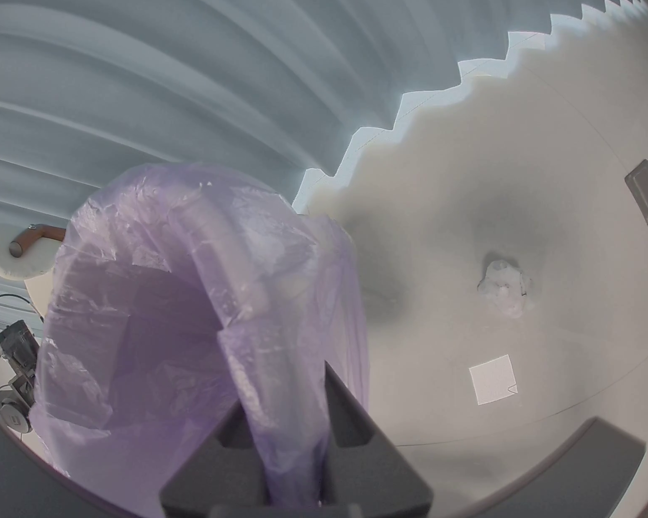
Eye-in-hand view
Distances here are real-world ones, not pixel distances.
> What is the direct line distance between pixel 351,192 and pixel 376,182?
0.080m
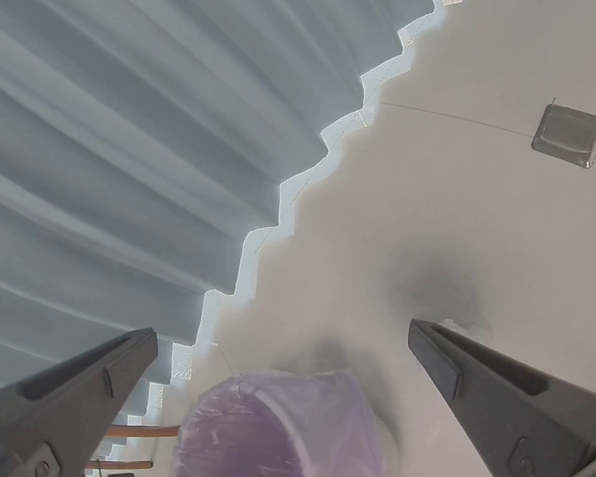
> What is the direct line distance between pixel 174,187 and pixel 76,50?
0.347m
